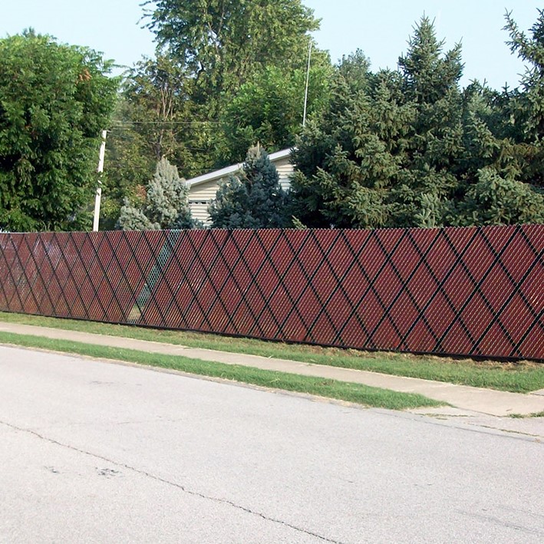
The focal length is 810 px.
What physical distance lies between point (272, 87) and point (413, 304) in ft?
112

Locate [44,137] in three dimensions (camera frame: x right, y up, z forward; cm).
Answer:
(-841, 496, 2975)

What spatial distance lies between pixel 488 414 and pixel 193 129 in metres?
52.3

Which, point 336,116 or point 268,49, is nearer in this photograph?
point 336,116

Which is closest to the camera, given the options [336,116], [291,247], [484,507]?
[484,507]

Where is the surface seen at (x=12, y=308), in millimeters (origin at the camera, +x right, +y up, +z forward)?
(-8433, -1173, 26203)

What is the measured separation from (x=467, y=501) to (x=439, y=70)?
17566mm

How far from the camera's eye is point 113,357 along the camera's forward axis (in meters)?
15.8

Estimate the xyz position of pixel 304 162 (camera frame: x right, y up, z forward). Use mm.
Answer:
(918, 3053, 22422)

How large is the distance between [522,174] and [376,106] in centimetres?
440

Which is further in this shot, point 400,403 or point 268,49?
point 268,49

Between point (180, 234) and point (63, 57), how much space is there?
13099 millimetres

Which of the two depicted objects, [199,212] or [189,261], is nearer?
[189,261]

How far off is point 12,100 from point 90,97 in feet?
10.9

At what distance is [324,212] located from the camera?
2133 cm

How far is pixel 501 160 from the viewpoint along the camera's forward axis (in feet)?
62.2

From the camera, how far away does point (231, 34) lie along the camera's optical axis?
58.2 metres

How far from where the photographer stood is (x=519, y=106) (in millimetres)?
18406

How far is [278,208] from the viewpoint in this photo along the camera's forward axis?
2509cm

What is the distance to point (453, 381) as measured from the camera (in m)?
12.7

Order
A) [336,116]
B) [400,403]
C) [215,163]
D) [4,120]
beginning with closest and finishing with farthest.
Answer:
[400,403] → [336,116] → [4,120] → [215,163]

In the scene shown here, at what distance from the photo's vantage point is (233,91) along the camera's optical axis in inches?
2344

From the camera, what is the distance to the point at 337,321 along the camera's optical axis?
16703 mm
